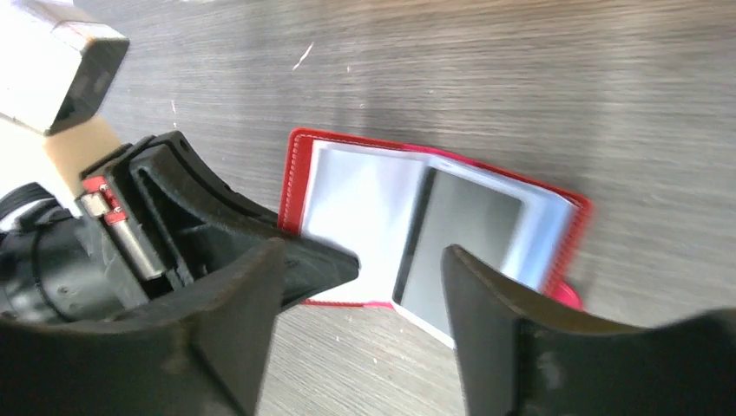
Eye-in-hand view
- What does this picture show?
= A black robotic gripper is at an open red-edged case with a white panel and a grey panel, lying on a grey-brown wood-grain surface.
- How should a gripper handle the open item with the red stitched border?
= Grip it gently by its red edge, without creasing the panels inside.
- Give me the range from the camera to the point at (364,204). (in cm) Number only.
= 20.2
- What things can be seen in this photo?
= Robot gripper parts, an open red-edged case, a wooden surface
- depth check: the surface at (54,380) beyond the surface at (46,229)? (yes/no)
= no
